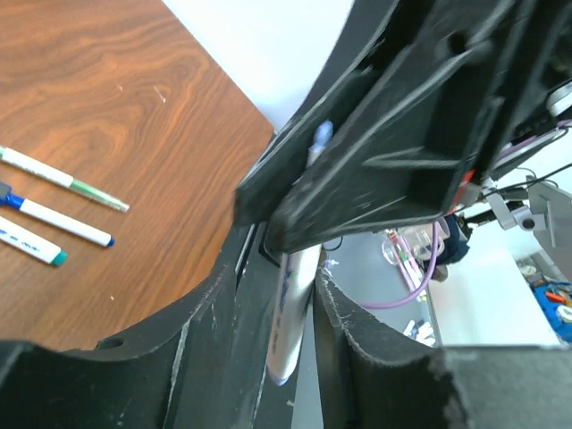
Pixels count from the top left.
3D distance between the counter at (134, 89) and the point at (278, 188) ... 39.7 cm
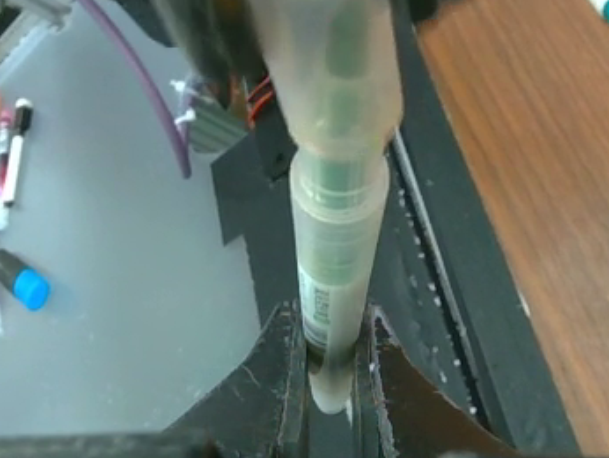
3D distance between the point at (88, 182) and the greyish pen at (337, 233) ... 52.7 cm
